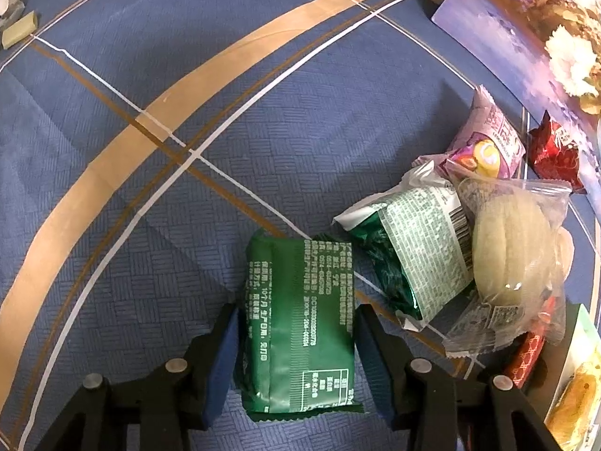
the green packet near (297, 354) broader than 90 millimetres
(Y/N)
N.
